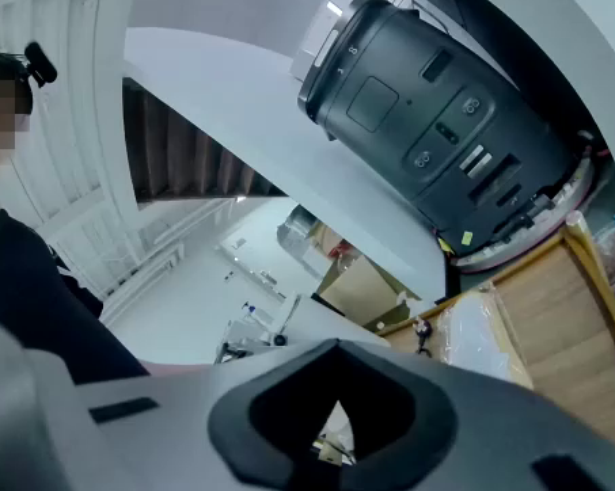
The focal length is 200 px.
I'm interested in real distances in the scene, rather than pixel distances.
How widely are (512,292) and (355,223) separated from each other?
563 mm

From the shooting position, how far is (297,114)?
1131 mm

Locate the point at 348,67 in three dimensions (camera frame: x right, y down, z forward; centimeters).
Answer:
(11.0, -58.5, 53.4)

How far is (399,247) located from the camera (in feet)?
2.499

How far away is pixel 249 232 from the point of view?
328.8cm

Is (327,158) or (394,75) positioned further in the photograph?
(327,158)

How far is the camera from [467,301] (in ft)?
0.877

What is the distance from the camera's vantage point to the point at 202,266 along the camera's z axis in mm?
2951

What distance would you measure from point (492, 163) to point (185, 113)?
1.260 metres

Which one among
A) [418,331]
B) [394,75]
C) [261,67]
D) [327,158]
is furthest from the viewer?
[261,67]

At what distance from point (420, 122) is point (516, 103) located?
0.324 metres

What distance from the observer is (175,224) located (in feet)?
8.172

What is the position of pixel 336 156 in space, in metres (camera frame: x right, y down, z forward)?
(0.136, -0.456, 0.991)

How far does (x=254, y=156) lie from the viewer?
2.540 ft

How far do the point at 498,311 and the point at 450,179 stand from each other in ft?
1.674

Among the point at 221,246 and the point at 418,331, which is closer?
the point at 418,331

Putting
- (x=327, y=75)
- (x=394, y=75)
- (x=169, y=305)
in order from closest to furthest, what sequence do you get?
1. (x=394, y=75)
2. (x=327, y=75)
3. (x=169, y=305)

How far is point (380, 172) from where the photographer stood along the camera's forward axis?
72.9cm

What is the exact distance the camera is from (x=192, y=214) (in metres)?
2.620

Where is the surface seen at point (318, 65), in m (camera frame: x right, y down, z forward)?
(0.012, -0.567, 0.526)

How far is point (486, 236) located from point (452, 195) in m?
0.212

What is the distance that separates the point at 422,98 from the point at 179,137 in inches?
77.60

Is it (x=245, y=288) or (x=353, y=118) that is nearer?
(x=353, y=118)
